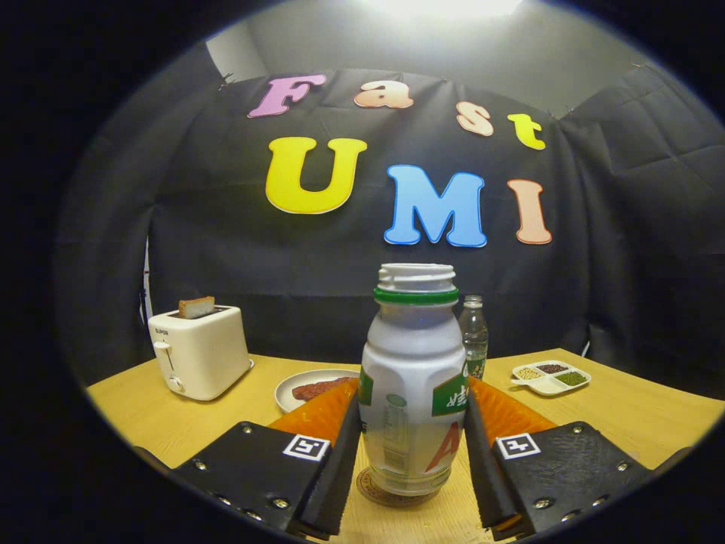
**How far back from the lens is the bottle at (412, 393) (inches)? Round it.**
3 in

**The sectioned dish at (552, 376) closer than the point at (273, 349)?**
Yes

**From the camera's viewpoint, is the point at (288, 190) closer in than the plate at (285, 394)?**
No

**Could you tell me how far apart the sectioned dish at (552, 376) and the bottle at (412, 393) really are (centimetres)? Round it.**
49 cm

